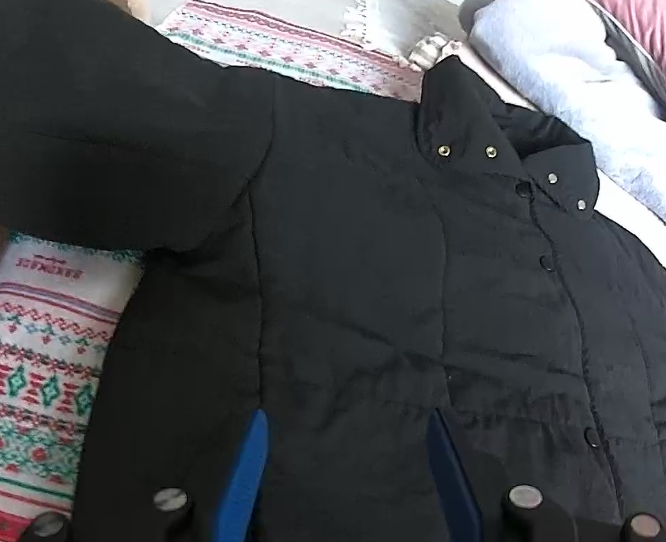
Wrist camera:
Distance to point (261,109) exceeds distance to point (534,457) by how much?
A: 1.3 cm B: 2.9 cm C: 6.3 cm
C

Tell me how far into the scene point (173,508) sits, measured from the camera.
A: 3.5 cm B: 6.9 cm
B

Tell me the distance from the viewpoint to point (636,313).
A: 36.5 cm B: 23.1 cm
A

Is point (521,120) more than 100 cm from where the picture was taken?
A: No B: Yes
A

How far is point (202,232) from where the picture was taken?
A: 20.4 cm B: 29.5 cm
A

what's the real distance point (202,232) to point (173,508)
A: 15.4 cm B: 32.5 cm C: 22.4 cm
A

